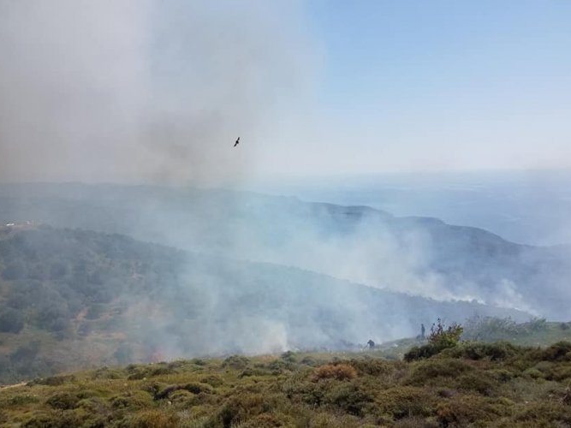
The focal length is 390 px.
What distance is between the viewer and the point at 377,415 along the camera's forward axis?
39.9 ft

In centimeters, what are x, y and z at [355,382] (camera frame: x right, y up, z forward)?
(275, -661, 1531)

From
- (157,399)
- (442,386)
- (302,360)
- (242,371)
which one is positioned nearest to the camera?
(442,386)

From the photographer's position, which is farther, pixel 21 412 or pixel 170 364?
pixel 170 364

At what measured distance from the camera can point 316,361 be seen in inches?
1808

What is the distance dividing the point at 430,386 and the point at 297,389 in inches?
200

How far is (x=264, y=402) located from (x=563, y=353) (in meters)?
14.7

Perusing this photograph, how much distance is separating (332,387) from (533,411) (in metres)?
6.70

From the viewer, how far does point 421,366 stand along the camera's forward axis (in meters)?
17.2

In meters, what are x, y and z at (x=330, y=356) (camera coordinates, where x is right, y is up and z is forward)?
(7.71, -24.84, 67.81)

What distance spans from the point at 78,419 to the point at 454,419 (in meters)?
13.2

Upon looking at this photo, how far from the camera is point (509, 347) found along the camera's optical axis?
2111cm

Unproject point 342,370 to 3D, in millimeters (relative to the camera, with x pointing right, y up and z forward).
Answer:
(2601, -7121, 17746)

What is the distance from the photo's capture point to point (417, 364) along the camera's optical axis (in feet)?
59.9

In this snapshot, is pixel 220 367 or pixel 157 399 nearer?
pixel 157 399

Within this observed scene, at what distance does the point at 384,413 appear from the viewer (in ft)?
40.0

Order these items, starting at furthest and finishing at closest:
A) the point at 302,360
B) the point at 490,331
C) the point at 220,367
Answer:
the point at 490,331 > the point at 302,360 > the point at 220,367

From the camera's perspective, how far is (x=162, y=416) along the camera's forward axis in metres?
12.9

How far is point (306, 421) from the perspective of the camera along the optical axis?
11.7 meters

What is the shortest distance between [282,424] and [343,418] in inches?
80.0

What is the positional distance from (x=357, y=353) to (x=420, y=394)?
6882cm

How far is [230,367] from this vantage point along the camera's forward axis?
109ft

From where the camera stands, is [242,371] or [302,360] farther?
[302,360]
